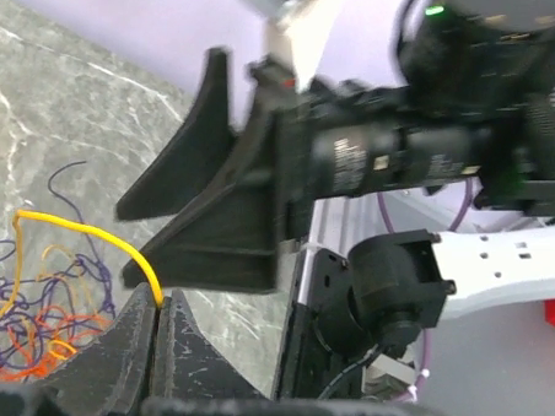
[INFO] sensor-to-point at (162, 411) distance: 3.3cm
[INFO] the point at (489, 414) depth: 61.7cm
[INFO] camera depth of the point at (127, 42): 67.9cm
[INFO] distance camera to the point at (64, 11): 65.8cm
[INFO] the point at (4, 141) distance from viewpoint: 49.1cm
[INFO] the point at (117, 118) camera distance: 58.7cm
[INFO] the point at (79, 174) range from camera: 51.6cm
